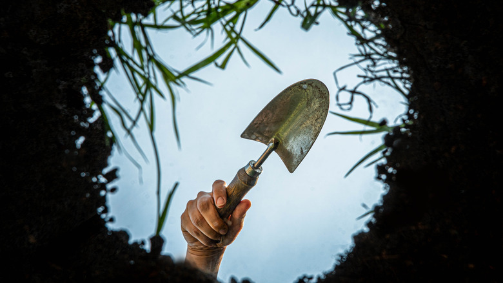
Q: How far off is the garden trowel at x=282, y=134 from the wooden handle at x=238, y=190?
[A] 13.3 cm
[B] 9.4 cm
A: B
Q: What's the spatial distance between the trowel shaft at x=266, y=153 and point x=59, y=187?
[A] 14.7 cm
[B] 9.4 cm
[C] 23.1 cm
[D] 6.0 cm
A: C
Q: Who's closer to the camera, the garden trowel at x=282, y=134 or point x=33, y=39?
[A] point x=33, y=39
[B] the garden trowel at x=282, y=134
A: A
